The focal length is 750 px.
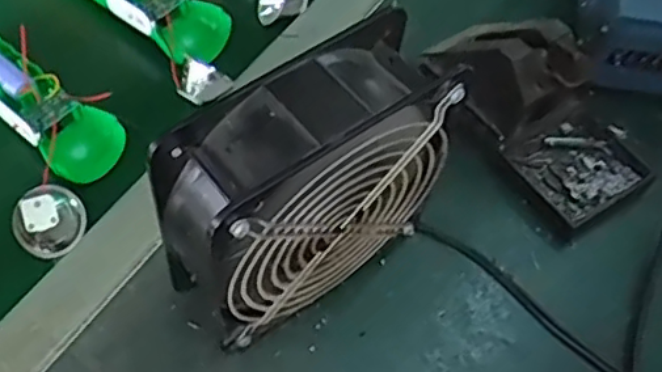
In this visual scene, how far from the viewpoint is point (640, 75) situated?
1.565 feet

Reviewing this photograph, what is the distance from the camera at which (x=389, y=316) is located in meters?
0.43

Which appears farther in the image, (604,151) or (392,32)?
(604,151)

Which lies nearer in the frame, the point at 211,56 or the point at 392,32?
the point at 392,32

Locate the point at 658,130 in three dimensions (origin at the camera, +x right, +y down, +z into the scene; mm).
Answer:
(198, -33, 486)

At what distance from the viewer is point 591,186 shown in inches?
18.45

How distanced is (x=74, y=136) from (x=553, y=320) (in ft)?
1.01

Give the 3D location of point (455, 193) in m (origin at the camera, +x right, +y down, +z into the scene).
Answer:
(0.075, 0.005, 0.470)

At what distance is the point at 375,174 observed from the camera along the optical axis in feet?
1.17

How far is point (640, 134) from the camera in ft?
1.60

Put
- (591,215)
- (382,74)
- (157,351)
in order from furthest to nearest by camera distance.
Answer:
(591,215) → (157,351) → (382,74)

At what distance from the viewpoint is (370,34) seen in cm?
36.0

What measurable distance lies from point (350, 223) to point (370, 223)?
0.067ft

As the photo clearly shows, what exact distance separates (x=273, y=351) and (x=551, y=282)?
164 mm

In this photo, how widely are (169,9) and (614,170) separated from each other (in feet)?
0.98

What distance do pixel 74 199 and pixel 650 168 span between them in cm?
34.4

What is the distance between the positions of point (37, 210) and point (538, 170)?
0.30m

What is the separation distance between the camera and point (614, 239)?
460 mm

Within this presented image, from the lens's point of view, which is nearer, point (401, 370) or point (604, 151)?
point (401, 370)

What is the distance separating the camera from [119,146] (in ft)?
1.51

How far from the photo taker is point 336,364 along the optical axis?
41.0 cm

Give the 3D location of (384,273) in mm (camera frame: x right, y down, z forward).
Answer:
(31, 52, 446)

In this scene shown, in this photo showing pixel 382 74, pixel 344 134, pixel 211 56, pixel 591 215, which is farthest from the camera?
pixel 211 56
